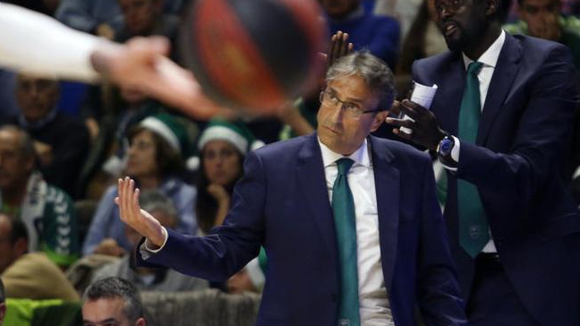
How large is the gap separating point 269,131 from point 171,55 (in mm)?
1489

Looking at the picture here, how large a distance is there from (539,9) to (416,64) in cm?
534

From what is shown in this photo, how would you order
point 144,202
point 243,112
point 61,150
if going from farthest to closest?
point 61,150 > point 144,202 > point 243,112

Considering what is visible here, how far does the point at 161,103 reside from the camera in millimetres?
18846

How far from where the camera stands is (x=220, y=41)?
5972 millimetres

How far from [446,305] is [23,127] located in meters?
9.81

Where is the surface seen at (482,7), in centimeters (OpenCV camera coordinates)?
(72, -58, 1080)

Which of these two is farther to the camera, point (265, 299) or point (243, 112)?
point (265, 299)

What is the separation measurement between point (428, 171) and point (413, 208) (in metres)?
0.24

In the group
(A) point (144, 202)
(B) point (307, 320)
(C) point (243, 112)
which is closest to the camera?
(C) point (243, 112)

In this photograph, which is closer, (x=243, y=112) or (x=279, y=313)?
(x=243, y=112)

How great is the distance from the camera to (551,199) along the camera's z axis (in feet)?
35.5

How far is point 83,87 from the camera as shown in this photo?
21459 millimetres

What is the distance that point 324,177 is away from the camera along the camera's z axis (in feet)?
33.1

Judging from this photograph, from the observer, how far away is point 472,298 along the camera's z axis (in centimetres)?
1086

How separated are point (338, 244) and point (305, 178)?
28cm

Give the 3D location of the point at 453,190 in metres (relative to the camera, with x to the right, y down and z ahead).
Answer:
(0.62, 0.10, 11.04)

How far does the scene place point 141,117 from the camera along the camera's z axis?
61.5 ft

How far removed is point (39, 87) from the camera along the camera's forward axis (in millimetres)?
19288

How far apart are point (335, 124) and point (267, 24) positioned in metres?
3.99

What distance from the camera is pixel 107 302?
1258cm

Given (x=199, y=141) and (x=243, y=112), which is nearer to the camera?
(x=243, y=112)

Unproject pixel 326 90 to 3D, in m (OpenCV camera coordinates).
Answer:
(0.13, -0.25, 10.07)
